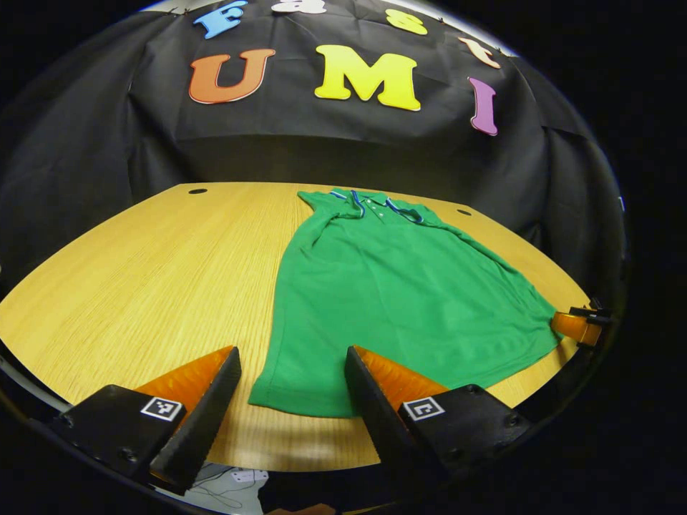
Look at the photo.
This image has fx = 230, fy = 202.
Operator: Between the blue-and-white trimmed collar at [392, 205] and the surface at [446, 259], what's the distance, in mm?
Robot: 225 millimeters
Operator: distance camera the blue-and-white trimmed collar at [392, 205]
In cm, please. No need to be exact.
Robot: 50 centimeters
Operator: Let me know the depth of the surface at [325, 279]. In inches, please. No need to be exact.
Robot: 10 inches
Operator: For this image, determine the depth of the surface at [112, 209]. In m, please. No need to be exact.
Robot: 0.45 meters
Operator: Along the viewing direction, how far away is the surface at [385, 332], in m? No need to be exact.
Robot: 0.19 meters
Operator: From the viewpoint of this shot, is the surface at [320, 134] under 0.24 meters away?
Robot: No
